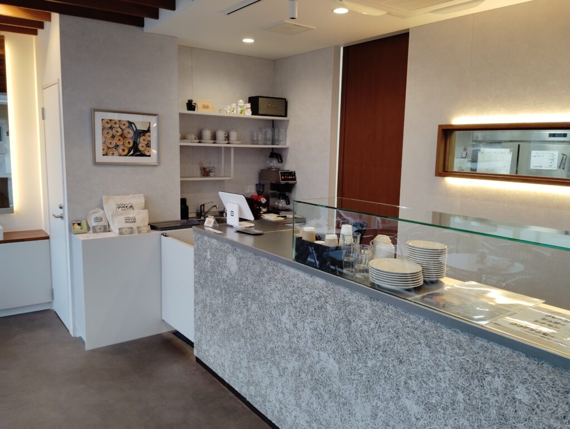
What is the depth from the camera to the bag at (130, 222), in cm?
369.4
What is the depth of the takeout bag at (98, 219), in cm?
366.8
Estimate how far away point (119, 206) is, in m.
3.69
